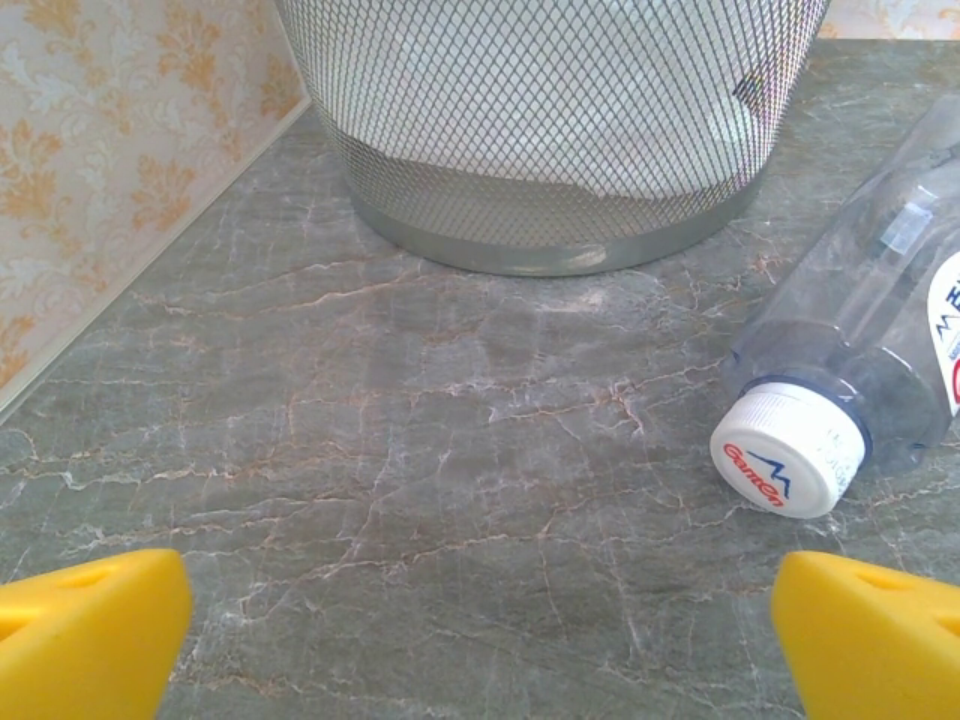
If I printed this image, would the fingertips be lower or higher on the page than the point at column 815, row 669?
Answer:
higher
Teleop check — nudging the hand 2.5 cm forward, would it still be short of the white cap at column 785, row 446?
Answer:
yes
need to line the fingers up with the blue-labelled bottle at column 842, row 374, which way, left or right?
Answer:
right
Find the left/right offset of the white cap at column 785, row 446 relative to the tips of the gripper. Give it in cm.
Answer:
right by 7.1
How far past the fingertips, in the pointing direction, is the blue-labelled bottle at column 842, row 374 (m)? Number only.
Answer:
0.059
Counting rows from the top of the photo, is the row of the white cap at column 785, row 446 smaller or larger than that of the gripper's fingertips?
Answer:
smaller
